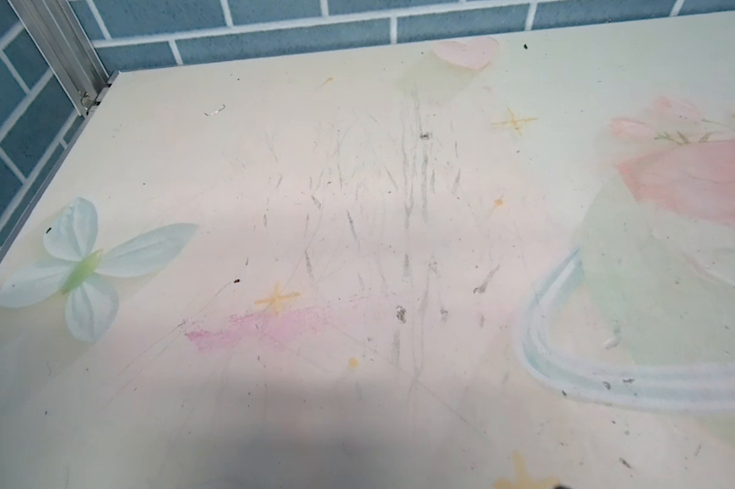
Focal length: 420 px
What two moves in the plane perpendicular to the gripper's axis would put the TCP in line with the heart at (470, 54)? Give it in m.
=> Move the gripper 0.105 m right and 0.067 m up.
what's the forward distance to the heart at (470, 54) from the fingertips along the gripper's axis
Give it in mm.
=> Roughly 311 mm.
